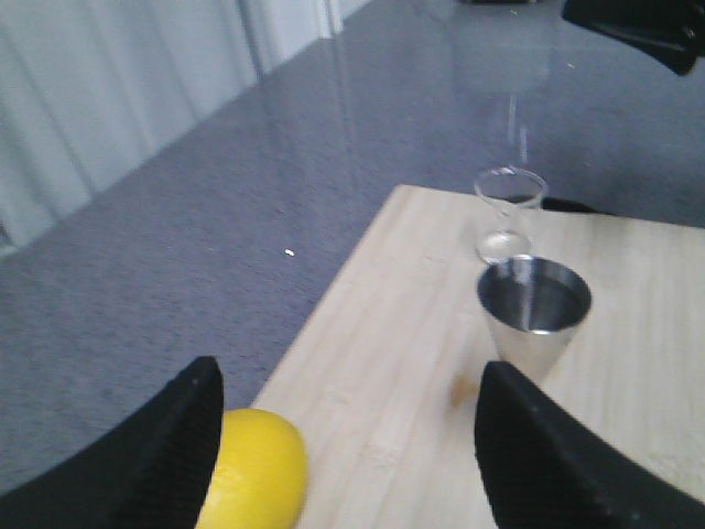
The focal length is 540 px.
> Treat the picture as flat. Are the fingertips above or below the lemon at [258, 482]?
The fingertips appear above the lemon at [258, 482] in the picture.
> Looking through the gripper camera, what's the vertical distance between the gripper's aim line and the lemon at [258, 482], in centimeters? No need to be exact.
Moving 11 cm down aligns it.
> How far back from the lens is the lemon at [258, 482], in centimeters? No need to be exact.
Around 24 cm.
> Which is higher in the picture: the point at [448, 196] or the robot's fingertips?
The point at [448, 196] is higher in the picture.
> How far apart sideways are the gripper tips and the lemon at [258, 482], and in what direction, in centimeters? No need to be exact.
Approximately 4 cm to the left.
